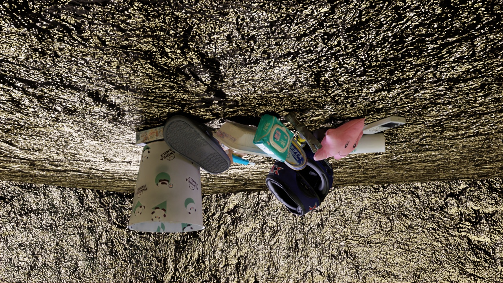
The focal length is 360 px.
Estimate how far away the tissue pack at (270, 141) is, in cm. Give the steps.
Edge pixels: (279, 120), (267, 154)
Real size parallel to the image plane ≈ 10.1 cm
Size in pixels = √((279 - 267)² + (154 - 120)²) = 36 px
Depth = focal length · real size / size in pixels = 360 · 10.1 / 36 = 101.0 cm
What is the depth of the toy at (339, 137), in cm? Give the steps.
Edge pixels: (314, 159), (364, 118)
Real size parallel to the image plane ≈ 19.3 cm
Size in pixels = √((364 - 314)² + (159 - 118)²) = 65 px
Depth = focal length · real size / size in pixels = 360 · 19.3 / 65 = 106.9 cm
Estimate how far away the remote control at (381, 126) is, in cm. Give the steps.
Edge pixels: (363, 131), (404, 117)
Real size parallel to the image plane ≈ 13.4 cm
Size in pixels = √((404 - 363)² + (131 - 117)²) = 43 px
Depth = focal length · real size / size in pixels = 360 · 13.4 / 43 = 112.2 cm
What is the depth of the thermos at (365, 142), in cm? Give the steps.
Edge pixels: (349, 153), (385, 150)
Real size parallel to the image plane ≈ 12.4 cm
Size in pixels = √((385 - 349)² + (153 - 150)²) = 36 px
Depth = focal length · real size / size in pixels = 360 · 12.4 / 36 = 124.0 cm
